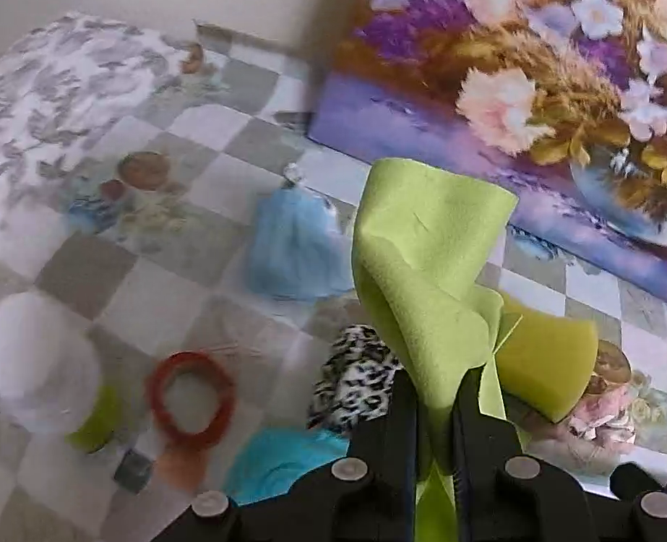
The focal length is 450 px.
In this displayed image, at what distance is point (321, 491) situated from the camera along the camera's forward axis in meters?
0.074

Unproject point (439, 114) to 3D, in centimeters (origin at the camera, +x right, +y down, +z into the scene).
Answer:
(8.8, -13.5, 35.7)

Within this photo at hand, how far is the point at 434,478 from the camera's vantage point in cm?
10.3

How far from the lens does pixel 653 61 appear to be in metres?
0.265

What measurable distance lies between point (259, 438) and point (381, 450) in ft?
0.349

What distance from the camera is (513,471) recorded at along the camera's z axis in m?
0.071

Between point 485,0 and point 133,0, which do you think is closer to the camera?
point 485,0

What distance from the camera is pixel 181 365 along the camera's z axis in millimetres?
260

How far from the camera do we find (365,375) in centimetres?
24.0

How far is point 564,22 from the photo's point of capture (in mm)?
278

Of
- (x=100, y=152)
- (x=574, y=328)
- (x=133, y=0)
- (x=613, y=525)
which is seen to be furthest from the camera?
(x=133, y=0)

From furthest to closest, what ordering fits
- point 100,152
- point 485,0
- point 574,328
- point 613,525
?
point 100,152 > point 485,0 > point 574,328 > point 613,525

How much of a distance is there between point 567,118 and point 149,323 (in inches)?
14.25

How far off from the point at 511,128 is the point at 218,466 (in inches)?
13.38

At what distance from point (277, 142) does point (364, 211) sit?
12.03 inches

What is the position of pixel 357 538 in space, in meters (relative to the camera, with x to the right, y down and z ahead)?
(0.002, 0.046, 0.066)

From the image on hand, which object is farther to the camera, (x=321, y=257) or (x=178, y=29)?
(x=178, y=29)

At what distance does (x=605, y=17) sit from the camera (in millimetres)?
263

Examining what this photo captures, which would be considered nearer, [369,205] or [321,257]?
[369,205]

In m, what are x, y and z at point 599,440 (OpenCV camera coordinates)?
(0.190, 0.128, 0.267)

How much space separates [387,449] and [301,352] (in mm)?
210

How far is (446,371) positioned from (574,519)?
52 millimetres

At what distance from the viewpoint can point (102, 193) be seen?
0.335 meters
